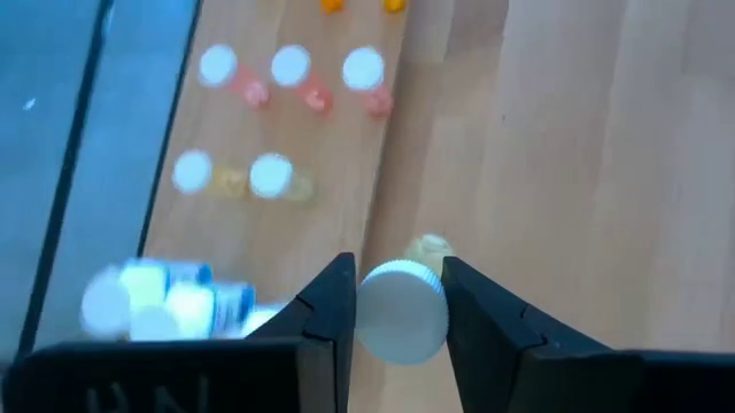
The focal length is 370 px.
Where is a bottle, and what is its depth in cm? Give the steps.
Position in the image: (279, 182)
Endpoints: (280, 199), (283, 156)
Size in the image = √((283 − 280)² + (199 − 156)²) = 43 px
Actual size ≈ 2.9 cm
Distance = focal length × actual size / size in the image = 370 × 2.9 / 43 = 25.0 cm
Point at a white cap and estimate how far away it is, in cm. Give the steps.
Position in the image: (402, 322)
Endpoints: (402, 259), (402, 364)
Size in the image = 364 − 259 = 105 px
Actual size ≈ 2.8 cm
Distance = focal length × actual size / size in the image = 370 × 2.8 / 105 = 9.9 cm
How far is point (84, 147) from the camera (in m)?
1.314
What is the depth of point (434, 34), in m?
0.353
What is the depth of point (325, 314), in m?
0.069
